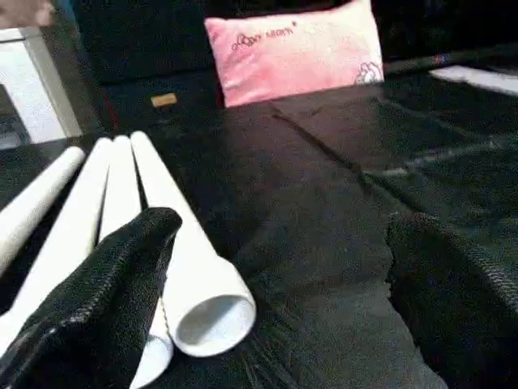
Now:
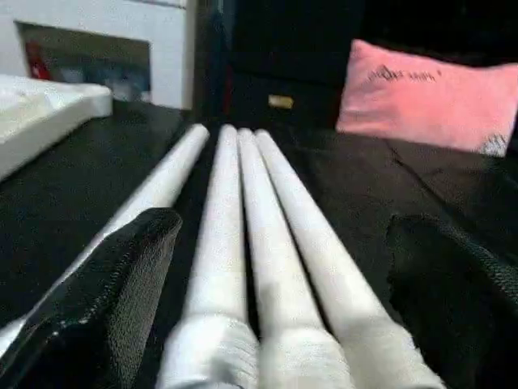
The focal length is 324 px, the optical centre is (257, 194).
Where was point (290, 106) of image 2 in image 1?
[174, 101]
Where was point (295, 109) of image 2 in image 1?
[180, 102]
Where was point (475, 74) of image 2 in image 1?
[326, 16]
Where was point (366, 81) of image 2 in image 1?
[231, 53]
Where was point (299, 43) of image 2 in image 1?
[155, 38]
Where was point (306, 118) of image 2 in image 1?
[194, 106]
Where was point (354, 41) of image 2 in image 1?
[206, 20]
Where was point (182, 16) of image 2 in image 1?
[24, 48]
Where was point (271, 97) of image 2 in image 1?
[153, 99]
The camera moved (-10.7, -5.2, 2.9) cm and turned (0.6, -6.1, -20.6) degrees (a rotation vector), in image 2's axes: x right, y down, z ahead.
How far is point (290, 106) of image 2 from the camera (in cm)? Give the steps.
Same point in image 1: (174, 101)
Lens distortion: small
Corrected for the turn = (174, 101) rotated by (-0.6, 6.1, 20.6) degrees = (246, 89)
Parallax in x = 246 - 290 = -44 px
Pixels from centre = 246 - 257 = -11 px
Depth = (focal length × move right - pixels from centre × move ahead) / parallax = (324 × (-10.7) - (-11) × 2.9) / (-44) = (-3466.8 - (-31.9)) / (-44) = -3434.9 / (-44) = 78.1 cm
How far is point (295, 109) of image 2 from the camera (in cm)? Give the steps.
Same point in image 1: (180, 102)
Lens distortion: small
Corrected for the turn = (180, 102) rotated by (-0.6, 6.1, 20.6) degrees = (251, 92)
Parallax in x = 251 - 295 = -44 px
Pixels from centre = 251 - 257 = -6 px
Depth = (focal length × move right - pixels from centre × move ahead) / parallax = (324 × (-10.7) - (-6) × 2.9) / (-44) = (-3466.8 - (-17.4)) / (-44) = -3449.4 / (-44) = 78.4 cm
